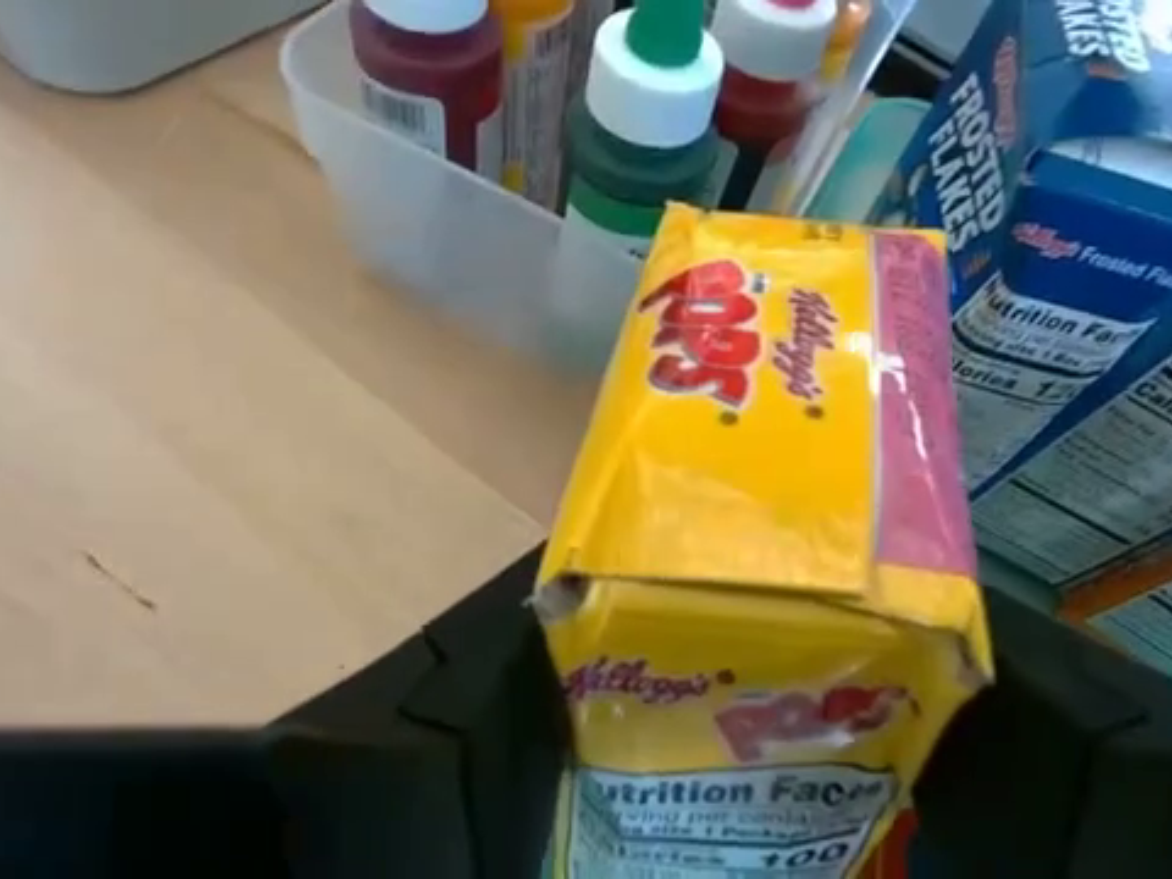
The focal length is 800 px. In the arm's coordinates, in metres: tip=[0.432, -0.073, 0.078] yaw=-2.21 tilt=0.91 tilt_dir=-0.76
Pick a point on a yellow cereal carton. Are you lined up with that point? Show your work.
Yellow cereal carton: at (770, 465)
Spot straight below the gripper: (732, 569)
Error right in the image ≈ -0.005 m (as if seen from straight overhead; perspective puts the point's pixel right of the landing spot)
Error up in the image ≈ -0.003 m
Image right, in the arm's axes = (cos(yaw), sin(yaw)) = (cos(-2.21), sin(-2.21)) = (-0.597, -0.803)
Image up, in the arm's axes = (-sin(yaw), cos(yaw)) = (0.803, -0.597)
Move = error right · image right + error up · image up = -0.005 · (-0.597, -0.803) + (-0.003) · (0.803, -0.597) = (0.001, 0.006) m
New position = tip + move = (0.432, -0.073) + (0.001, 0.006) = (0.433, -0.067) m
Length of the move = √(0.001² + 0.006²) = 0.006 m
Lined up (within 0.02 m)? 0.006 < 0.02, so yes
